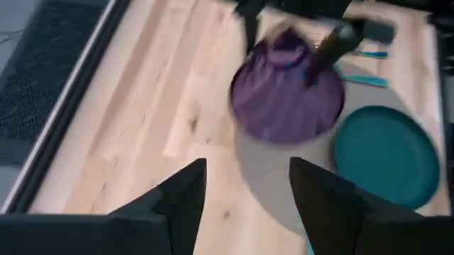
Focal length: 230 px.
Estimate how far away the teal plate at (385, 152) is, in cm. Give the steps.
True size ≈ 19.4 cm
Edges: (338, 130), (438, 177)
Size in the image = √((438 − 338)² + (177 − 130)²) = 110 px
Depth = focal length × true size / size in the image = 230 × 19.4 / 110 = 40.6 cm
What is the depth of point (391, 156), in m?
0.444
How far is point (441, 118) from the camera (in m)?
0.492
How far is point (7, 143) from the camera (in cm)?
62.8
